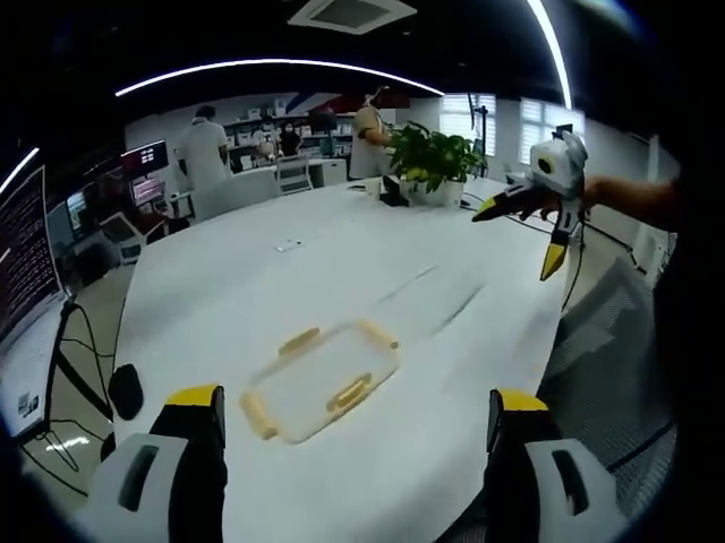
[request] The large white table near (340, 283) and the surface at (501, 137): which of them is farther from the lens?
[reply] the surface at (501, 137)
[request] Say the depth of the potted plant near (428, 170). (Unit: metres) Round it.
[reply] around 0.76 metres
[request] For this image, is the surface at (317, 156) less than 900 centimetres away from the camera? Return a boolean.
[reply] true
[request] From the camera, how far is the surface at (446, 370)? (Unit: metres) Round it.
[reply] around 0.27 metres
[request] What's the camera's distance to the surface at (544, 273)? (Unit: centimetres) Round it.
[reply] around 23 centimetres
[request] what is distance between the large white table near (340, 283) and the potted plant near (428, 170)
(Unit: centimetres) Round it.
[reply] around 59 centimetres
